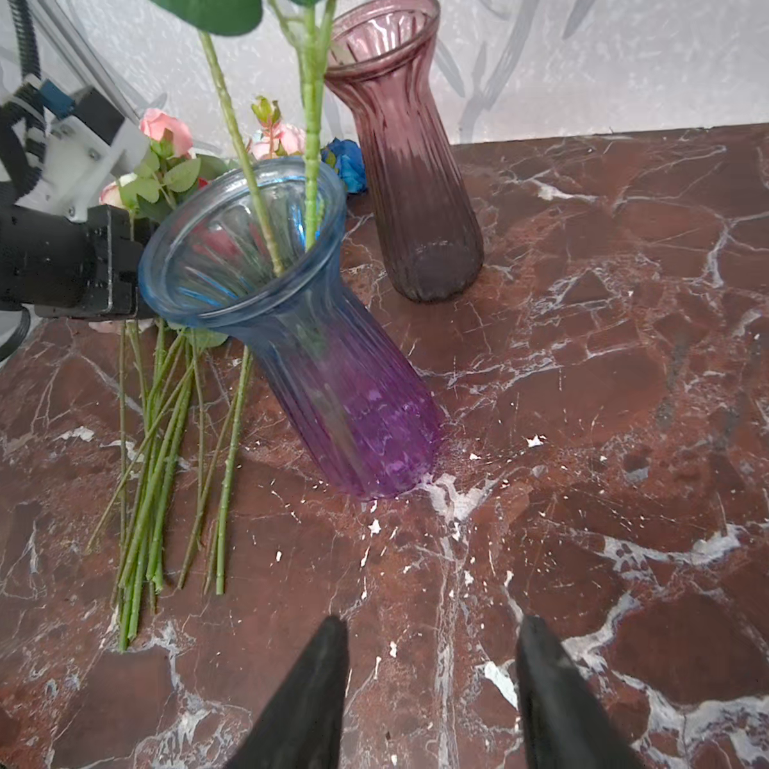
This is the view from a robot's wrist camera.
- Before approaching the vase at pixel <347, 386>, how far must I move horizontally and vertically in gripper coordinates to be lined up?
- 4.3 centimetres left; 2.5 centimetres down
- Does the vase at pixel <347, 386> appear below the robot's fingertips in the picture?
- no
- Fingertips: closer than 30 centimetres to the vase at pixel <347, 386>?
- yes
